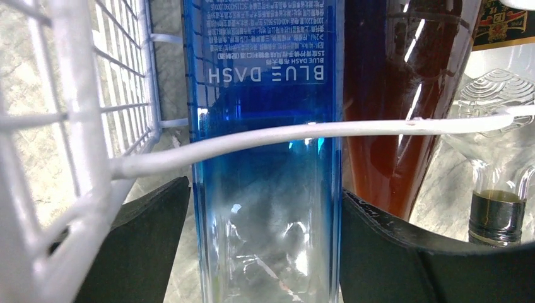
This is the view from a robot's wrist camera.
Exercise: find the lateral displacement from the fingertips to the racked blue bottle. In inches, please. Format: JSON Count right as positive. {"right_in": 0.2}
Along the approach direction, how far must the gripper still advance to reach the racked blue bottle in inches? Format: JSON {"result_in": 0.3}
